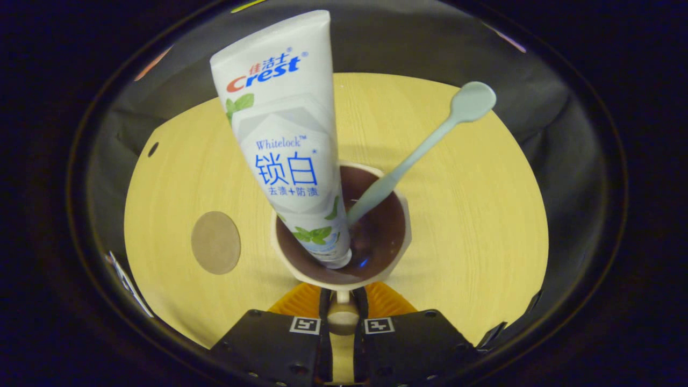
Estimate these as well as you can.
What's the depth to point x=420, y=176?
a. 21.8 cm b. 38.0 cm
a.

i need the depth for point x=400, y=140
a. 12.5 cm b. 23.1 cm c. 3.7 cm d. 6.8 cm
b.

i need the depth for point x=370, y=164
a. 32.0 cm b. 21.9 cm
b.

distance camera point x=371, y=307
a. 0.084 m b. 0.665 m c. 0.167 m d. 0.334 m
a.

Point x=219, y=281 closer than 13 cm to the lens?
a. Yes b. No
b.

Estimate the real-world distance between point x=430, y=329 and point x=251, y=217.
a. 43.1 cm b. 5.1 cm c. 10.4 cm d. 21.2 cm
d.

